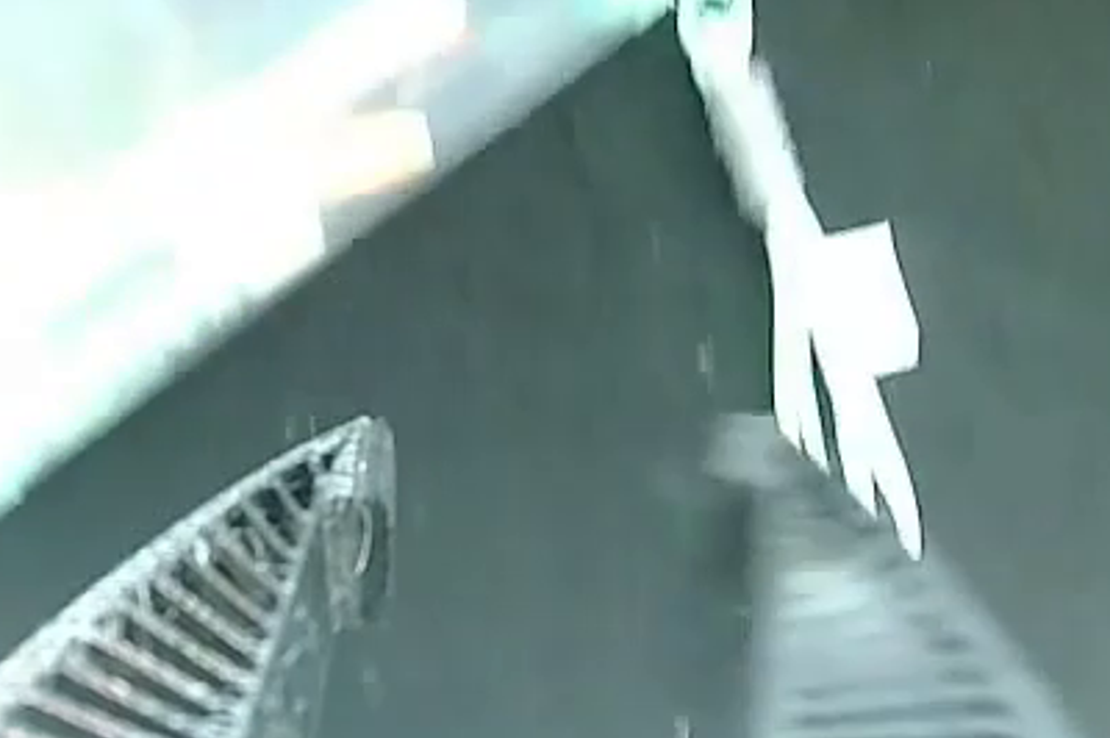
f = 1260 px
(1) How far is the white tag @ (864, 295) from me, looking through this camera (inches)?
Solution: 13.2
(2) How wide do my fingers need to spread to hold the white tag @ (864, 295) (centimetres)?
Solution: 2.4
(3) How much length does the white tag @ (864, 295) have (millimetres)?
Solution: 40
